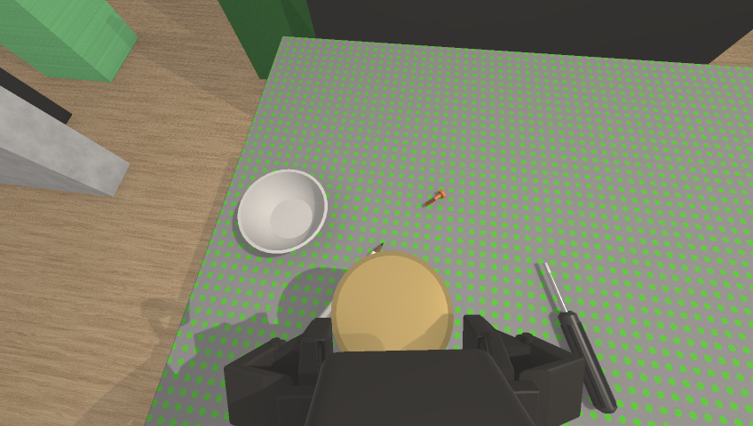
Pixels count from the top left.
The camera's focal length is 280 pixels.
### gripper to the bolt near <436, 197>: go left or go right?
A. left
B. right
B

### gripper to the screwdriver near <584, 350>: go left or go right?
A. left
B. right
B

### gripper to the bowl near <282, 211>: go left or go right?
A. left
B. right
A

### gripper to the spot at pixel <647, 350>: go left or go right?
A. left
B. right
B

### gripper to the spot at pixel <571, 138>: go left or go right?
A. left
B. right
B

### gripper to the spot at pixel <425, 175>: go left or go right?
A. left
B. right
B

